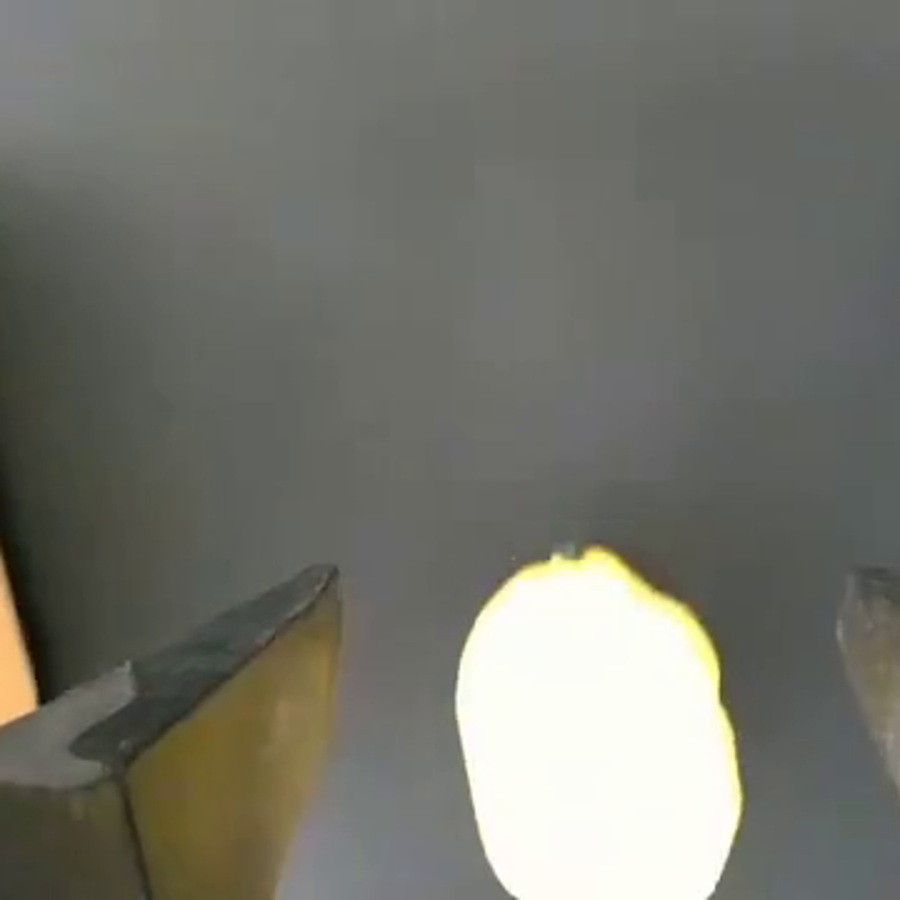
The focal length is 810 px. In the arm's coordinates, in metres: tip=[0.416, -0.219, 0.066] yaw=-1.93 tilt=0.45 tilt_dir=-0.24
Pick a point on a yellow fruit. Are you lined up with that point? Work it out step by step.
Yellow fruit: pixel (596, 726)
Spot straight below the gripper: (594, 592)
Error right in the image ≈ 0.000 m
Error up in the image ≈ -0.019 m
Image right, in the arm's axes = (cos(yaw), sin(yaw)) = (cos(-1.93), sin(-1.93)) = (-0.352, -0.936)
Image up, in the arm's axes = (-sin(yaw), cos(yaw)) = (0.936, -0.352)
Move = error right × image right + error up × image up = 0.000 × (-0.352, -0.936) + (-0.019) × (0.936, -0.352) = (-0.018, 0.007) m
Goal = tip + move = (0.416, -0.219) + (-0.018, 0.007) = (0.398, -0.212) m
Length of the move = √((-0.018)² + 0.007²) = 0.019 m
Lined up (within 0.02 m)? 0.019 < 0.02, so yes
